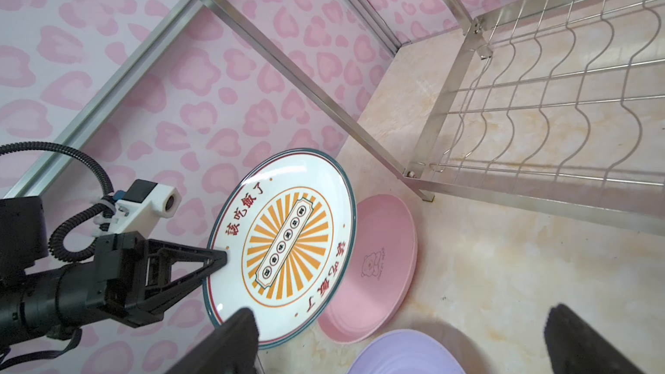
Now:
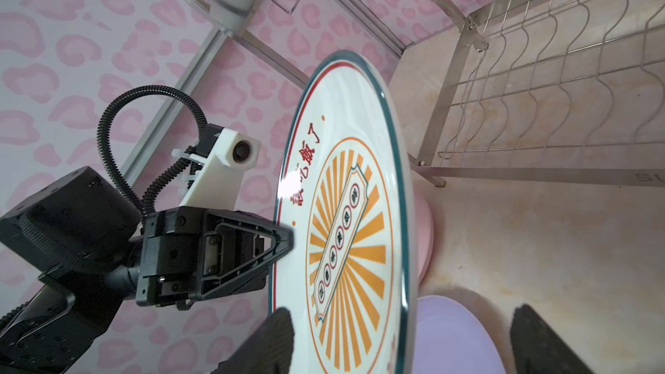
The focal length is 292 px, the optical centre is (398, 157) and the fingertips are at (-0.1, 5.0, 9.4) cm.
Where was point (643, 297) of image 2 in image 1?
[664, 369]
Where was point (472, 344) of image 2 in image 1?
out of view
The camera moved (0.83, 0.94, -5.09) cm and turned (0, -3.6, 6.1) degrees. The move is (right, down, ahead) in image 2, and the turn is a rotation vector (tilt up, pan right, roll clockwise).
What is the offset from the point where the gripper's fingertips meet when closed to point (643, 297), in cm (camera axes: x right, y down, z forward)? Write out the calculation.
Match in image 1: (664, 369)
Lens distortion: small
Corrected for the turn = (664, 369) rotated by (0, 3.6, -6.1) degrees = (723, 350)
Disparity in x = 723 - 643 = 80 px
Pixels from centre = 723 - 398 = 325 px
Depth = (focal length * move right - pixels from centre * move ahead) / disparity = (292 * 0.83 - 325 * (-5.09)) / 80 = (242.36 - (-1654.25)) / 80 = 1896.61 / 80 = 23.7 cm
Right of the camera ≈ 20.0 cm
Down from the camera ≈ 10.6 cm
Offset = (right, down, depth) - fingertips = (20.0, 10.6, 23.7) - (-0.1, 5.0, 9.4) = (20.1, 5.6, 14.3) cm
Between the fingers? no
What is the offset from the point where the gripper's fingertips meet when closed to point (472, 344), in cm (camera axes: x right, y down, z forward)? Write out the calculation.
Match in image 1: out of view, so can't triangulate
Depth ≈ 31.1 cm
Right of the camera ≈ 7.8 cm
Down from the camera ≈ 18.7 cm
Offset = (right, down, depth) - fingertips = (7.8, 18.7, 31.1) - (-0.1, 5.0, 9.4) = (7.9, 13.7, 21.7) cm
Between the fingers? no
